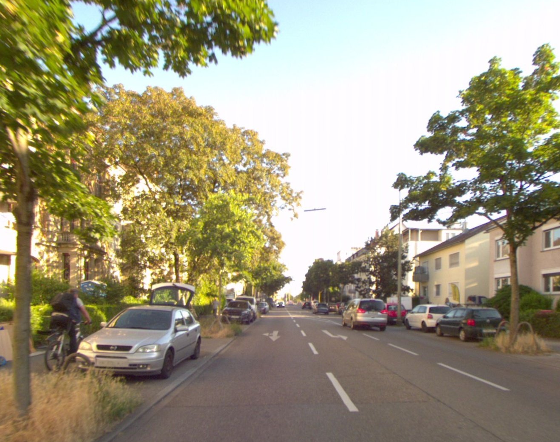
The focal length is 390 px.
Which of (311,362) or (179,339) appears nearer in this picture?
(179,339)

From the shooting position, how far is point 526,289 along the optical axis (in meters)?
26.5

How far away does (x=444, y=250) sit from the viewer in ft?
147

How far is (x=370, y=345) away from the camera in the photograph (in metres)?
13.1

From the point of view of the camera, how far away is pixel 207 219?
17.3 meters

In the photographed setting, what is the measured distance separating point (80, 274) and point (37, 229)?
3.89 meters

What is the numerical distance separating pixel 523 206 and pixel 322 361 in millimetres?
6784

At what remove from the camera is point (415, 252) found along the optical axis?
56816 mm

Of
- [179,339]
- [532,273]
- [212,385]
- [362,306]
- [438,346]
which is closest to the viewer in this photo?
[212,385]

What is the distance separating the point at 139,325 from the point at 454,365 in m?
7.90

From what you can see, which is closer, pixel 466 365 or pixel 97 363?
pixel 97 363

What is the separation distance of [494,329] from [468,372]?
725cm

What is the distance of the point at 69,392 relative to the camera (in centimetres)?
504

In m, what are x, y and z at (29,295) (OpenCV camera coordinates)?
(-12.34, 3.69, 18.73)

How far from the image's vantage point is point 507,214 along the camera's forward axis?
12.9 m

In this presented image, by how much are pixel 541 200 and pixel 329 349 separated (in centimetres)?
713

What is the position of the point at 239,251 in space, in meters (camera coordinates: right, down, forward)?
(-1.76, 1.36, 16.87)

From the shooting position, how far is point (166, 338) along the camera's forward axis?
7.72m

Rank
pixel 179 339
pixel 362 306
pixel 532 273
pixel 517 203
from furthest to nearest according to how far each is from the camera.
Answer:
1. pixel 532 273
2. pixel 362 306
3. pixel 517 203
4. pixel 179 339

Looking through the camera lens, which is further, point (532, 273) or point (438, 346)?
point (532, 273)

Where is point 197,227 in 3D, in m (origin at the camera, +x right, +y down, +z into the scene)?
(-3.62, 0.37, 17.26)

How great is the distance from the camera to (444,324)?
53.7ft

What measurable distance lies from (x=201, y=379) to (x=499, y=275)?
3042 cm
